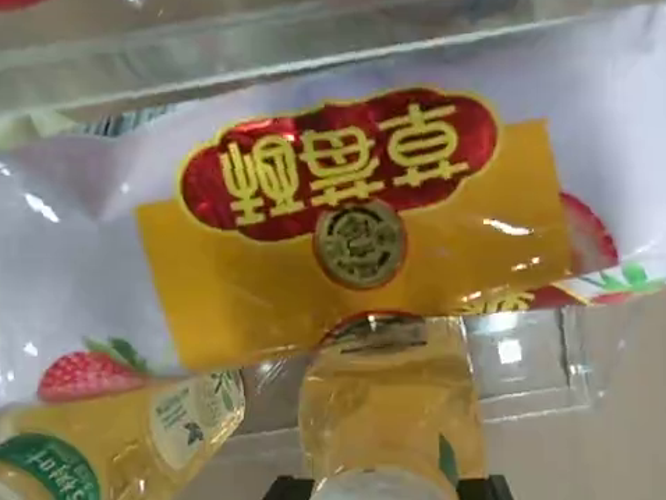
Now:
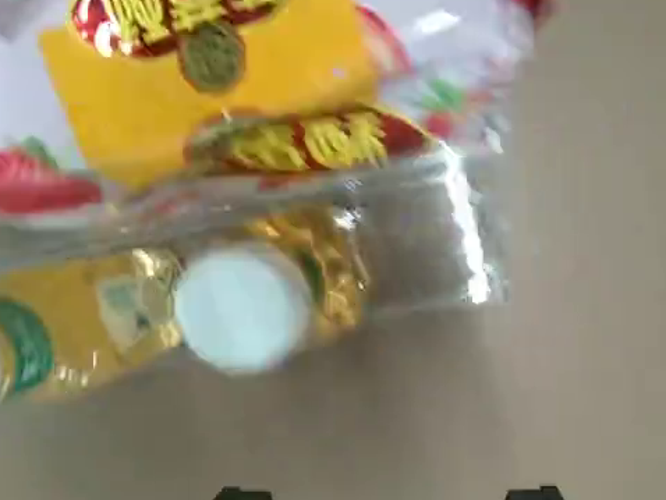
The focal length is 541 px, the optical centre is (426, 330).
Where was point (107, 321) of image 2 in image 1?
[158, 442]
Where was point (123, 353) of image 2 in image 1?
[175, 476]
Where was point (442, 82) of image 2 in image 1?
[637, 268]
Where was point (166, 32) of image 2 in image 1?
[301, 208]
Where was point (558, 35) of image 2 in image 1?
out of view
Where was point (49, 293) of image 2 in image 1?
[98, 422]
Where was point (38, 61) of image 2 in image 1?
[133, 244]
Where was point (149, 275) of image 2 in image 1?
hidden
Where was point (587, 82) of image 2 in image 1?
out of view
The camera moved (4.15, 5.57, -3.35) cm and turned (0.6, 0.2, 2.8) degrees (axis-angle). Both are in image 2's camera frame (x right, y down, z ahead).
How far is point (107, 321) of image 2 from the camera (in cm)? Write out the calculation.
In image 1: (158, 442)
Lens distortion: small
Corrected for the turn = (158, 442) rotated by (-0.6, -0.2, -2.8) degrees = (161, 461)
Shift in y = 461 - 321 = 140 px
Pixels from centre = 461 - 330 = 131 px
Depth = (focal length * move down - pixels from centre * move ahead) / shift = (541 * 5.57 - 131 * (-3.35)) / 140 = (3013.37 - (-438.85)) / 140 = 3452.22 / 140 = 24.7 cm
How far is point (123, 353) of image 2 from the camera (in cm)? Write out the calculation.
In image 1: (175, 476)
Lens distortion: small
Corrected for the turn = (175, 476) rotated by (-0.6, -0.2, -2.8) degrees = (180, 495)
Shift in y = 495 - 353 = 142 px
Pixels from centre = 495 - 330 = 165 px
Depth = (focal length * move down - pixels from centre * move ahead) / shift = (541 * 5.57 - 165 * (-3.35)) / 142 = (3013.37 - (-552.75)) / 142 = 3566.12 / 142 = 25.1 cm
